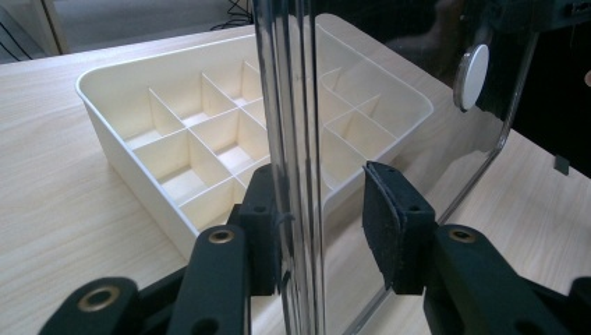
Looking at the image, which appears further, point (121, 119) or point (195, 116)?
point (195, 116)

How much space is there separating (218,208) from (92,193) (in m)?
0.106

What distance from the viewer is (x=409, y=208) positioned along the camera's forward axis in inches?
3.03

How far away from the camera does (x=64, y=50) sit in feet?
4.105

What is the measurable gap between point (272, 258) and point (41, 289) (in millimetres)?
209

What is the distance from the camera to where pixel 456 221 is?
1.102ft

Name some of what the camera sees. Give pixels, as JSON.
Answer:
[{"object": "matt white disc", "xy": [476, 67]}]

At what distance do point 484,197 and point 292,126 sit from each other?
0.384 metres

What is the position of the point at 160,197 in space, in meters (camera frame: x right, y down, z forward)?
(-0.085, 0.019, 0.189)

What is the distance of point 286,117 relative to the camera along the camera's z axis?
0.074 metres

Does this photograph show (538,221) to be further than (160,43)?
No

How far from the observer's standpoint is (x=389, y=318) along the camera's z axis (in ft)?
0.804

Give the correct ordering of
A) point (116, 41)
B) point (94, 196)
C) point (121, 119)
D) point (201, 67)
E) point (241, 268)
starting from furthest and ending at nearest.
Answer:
point (116, 41) → point (201, 67) → point (121, 119) → point (94, 196) → point (241, 268)

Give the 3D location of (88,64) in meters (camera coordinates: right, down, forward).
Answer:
(-0.241, -0.120, 0.349)

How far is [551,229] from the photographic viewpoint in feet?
1.200

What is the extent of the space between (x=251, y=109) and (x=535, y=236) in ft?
1.170

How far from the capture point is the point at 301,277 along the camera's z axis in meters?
0.093

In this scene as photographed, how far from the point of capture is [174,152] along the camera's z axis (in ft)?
0.859
